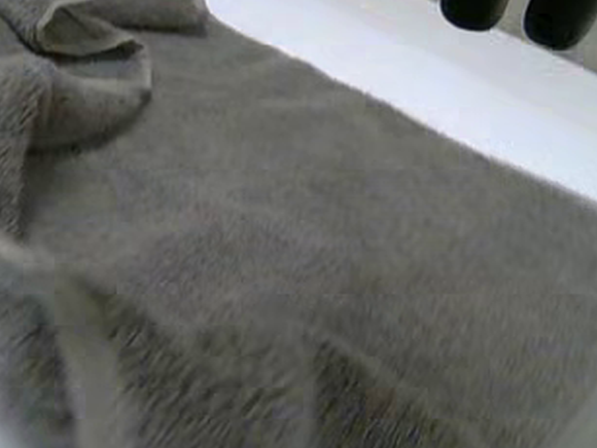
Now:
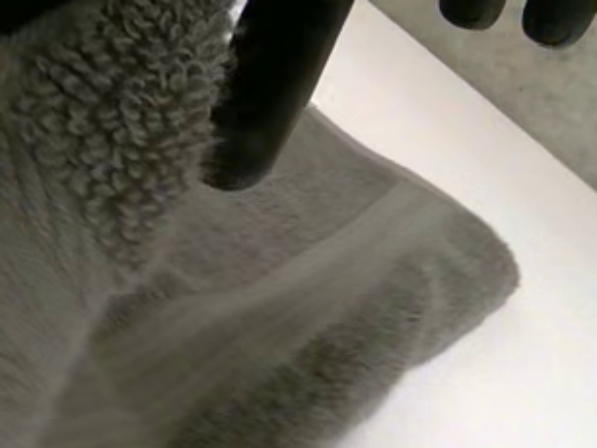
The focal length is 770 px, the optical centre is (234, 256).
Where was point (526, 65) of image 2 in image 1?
out of view
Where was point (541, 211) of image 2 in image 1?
out of view
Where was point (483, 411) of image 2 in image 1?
out of view
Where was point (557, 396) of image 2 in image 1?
out of view
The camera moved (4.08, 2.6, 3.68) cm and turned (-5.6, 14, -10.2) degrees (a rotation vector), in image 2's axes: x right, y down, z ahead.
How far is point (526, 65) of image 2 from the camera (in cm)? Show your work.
Match in image 1: out of view, so can't triangulate
Estimated depth ≈ 64.7 cm
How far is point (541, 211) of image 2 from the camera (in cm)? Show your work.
Match in image 1: out of view, so can't triangulate
Estimated depth ≈ 51.9 cm
